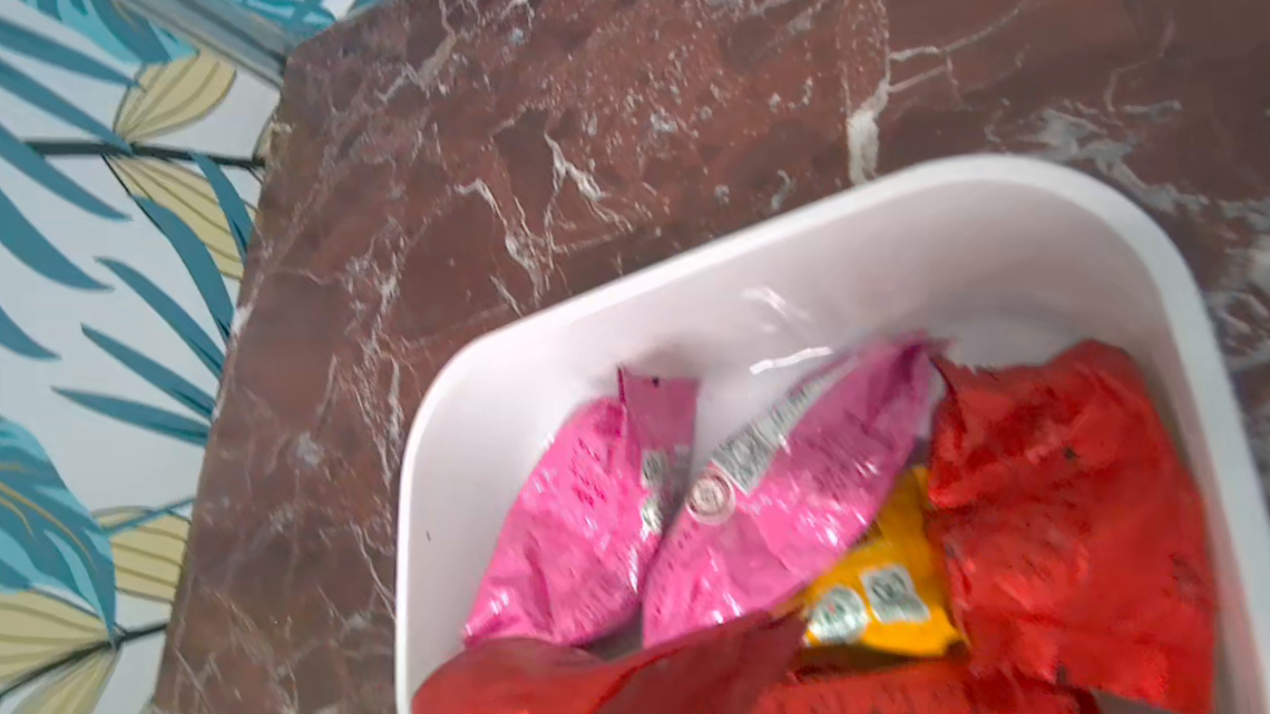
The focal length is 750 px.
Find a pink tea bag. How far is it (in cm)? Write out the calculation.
Location: (790, 491)
Opposite edges: (643, 613), (938, 373)
Apparent size = sqrt((938 - 643)^2 + (613 - 373)^2) = 380 px
Real size ≈ 10.7 cm
Distance from the camera = focal length * real size / apparent size = 750 * 10.7 / 380 = 21.1 cm
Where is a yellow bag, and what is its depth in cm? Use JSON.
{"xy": [879, 603], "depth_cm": 19.4}
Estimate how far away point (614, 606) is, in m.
0.262
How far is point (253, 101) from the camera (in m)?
0.650
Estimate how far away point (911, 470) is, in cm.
21.8
